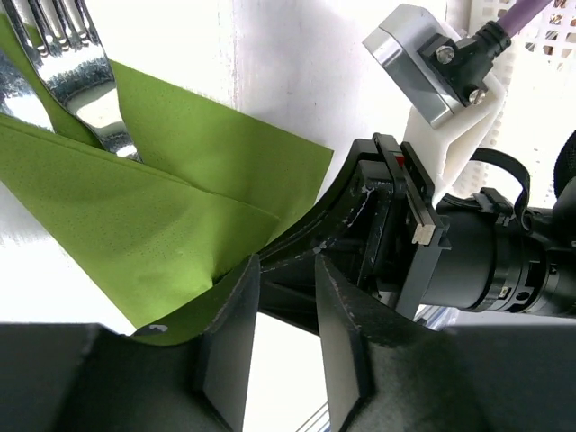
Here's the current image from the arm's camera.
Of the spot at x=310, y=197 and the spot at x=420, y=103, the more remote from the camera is the spot at x=310, y=197.
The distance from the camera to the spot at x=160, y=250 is 0.185 meters.
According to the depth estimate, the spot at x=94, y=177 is 0.152 meters from the camera.
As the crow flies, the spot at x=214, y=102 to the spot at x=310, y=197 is 0.107 meters.
